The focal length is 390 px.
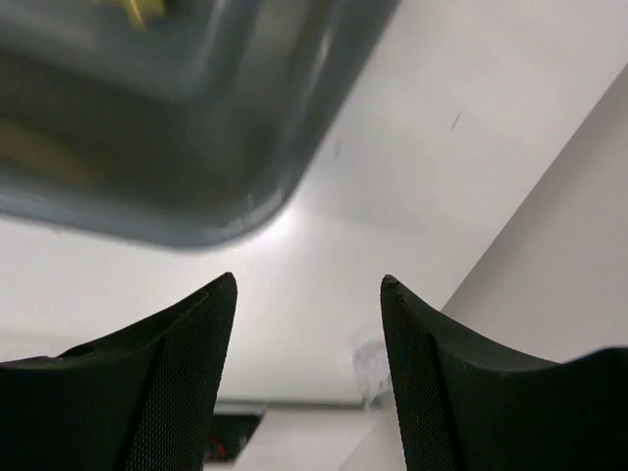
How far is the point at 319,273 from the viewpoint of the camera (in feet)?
1.30

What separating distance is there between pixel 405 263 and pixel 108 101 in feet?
1.04

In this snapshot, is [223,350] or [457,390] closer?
[457,390]

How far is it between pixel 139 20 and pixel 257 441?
1.706ft

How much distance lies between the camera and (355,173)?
13.55 inches

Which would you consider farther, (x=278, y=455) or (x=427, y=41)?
(x=278, y=455)

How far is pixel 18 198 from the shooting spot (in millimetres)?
139

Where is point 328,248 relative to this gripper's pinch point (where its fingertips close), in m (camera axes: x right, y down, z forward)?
(0.011, -0.003, 0.233)

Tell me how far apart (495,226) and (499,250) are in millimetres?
38

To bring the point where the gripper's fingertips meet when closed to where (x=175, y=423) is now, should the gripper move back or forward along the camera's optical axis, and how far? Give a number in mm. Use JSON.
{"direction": "back", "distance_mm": 61}

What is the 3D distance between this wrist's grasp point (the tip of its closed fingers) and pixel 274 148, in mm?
57

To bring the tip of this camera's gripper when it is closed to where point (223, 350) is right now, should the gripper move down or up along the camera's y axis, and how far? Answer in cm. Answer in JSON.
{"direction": "down", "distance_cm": 2.0}

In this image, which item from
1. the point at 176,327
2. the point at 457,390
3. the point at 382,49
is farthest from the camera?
the point at 382,49

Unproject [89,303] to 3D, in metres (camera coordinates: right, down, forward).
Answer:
(-0.208, 0.063, 0.341)

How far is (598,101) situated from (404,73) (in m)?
0.22

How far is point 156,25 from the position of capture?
0.764ft

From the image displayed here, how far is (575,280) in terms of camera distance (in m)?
0.38

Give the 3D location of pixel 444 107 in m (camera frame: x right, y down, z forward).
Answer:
(0.105, -0.108, 0.332)

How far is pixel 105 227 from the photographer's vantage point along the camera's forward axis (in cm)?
15.4

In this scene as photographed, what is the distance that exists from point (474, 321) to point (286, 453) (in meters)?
0.35

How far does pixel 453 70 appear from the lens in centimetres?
31.5

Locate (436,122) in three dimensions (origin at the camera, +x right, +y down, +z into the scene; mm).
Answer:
(100, -97, 338)

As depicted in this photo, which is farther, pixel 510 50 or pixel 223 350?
pixel 510 50

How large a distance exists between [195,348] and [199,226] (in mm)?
74

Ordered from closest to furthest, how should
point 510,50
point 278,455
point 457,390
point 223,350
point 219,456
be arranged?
point 457,390
point 223,350
point 510,50
point 219,456
point 278,455

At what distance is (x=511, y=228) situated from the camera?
0.44m

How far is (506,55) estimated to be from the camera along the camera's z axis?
32.1 centimetres
